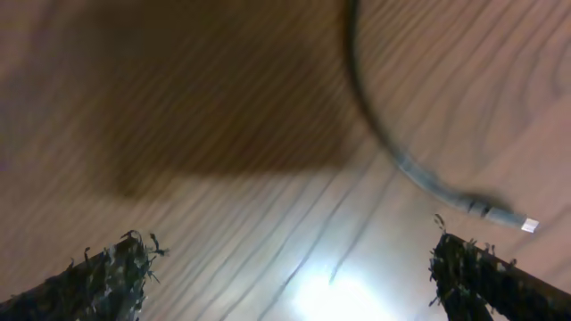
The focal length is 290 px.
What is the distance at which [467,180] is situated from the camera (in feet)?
0.479

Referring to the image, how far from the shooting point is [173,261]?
136mm

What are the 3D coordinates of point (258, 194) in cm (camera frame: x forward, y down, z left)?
(13.6, 1.7, 1.2)

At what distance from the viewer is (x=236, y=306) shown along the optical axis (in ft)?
0.462

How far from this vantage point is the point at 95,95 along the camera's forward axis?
4.92 inches

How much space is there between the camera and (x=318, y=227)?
14.1 cm

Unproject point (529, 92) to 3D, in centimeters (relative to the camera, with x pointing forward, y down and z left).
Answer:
(14.4, -3.4, -12.4)

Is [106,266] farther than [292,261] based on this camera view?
No

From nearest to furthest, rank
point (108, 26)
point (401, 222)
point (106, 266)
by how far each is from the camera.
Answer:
point (106, 266) → point (108, 26) → point (401, 222)

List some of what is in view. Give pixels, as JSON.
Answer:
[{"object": "cable", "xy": [384, 134]}]

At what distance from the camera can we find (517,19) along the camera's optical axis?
140 millimetres

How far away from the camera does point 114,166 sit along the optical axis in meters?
0.129

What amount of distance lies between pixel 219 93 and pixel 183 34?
0.097 ft

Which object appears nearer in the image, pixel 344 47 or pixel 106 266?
pixel 106 266

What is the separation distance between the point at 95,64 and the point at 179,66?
1.39 inches

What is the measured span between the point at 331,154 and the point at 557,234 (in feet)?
0.433

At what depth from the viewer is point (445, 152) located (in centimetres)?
14.3

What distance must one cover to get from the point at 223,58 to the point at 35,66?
3.12 inches
